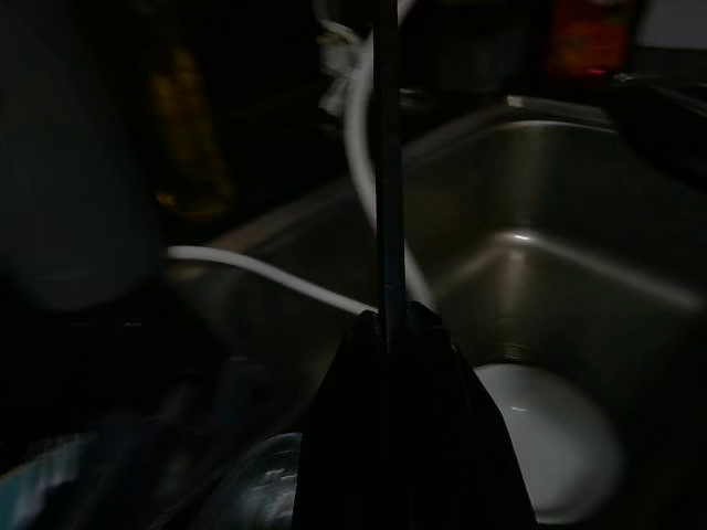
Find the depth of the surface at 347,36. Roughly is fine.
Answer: I'd say 46 centimeters.
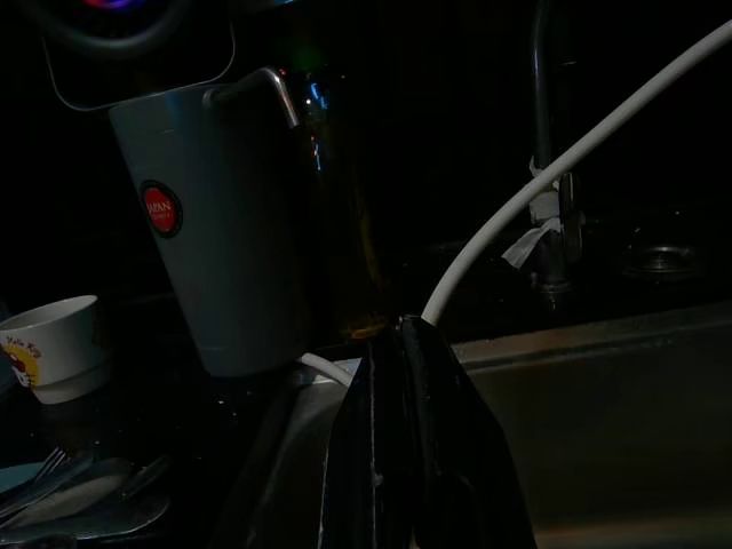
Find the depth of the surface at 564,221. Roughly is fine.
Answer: I'd say 39 centimeters.
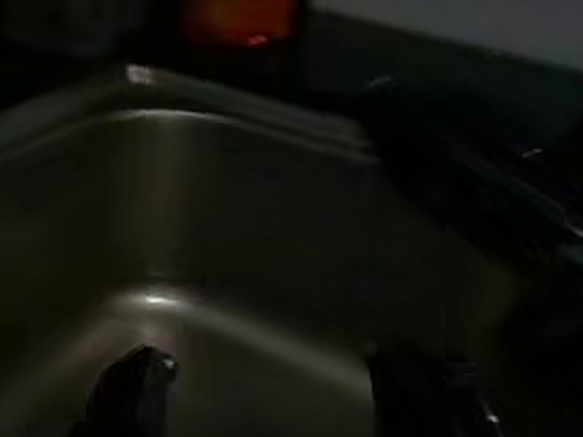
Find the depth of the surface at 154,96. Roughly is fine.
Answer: I'd say 62 centimeters.
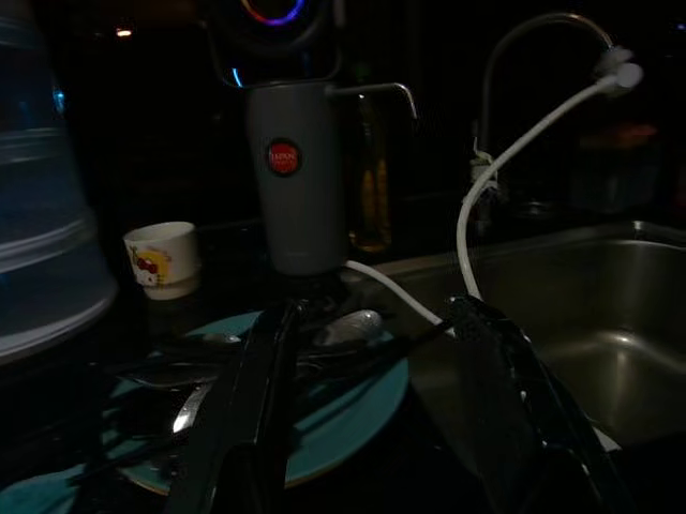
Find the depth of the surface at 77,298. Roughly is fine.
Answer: I'd say 50 centimeters.
